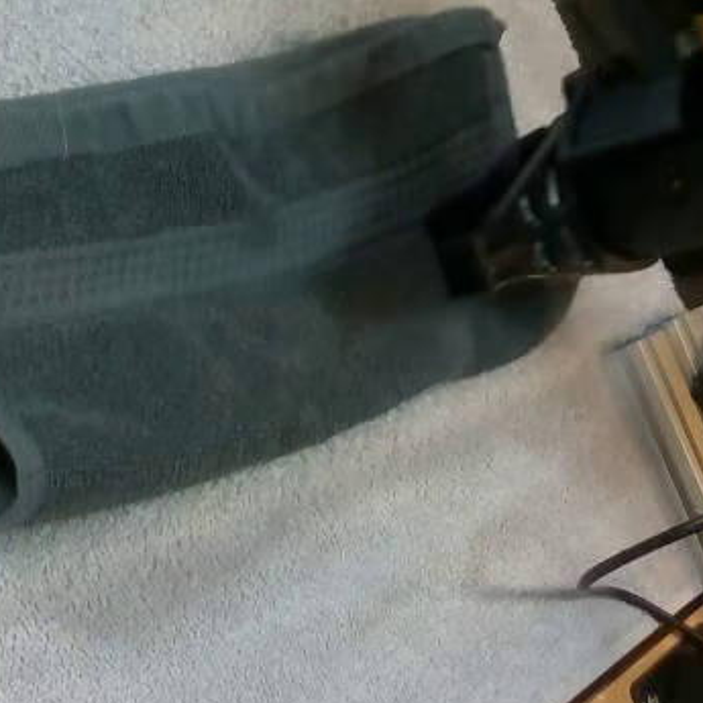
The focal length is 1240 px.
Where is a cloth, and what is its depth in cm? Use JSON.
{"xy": [123, 292], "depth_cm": 40.8}
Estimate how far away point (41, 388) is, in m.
0.38
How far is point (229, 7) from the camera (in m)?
0.48
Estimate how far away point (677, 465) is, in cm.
56.8
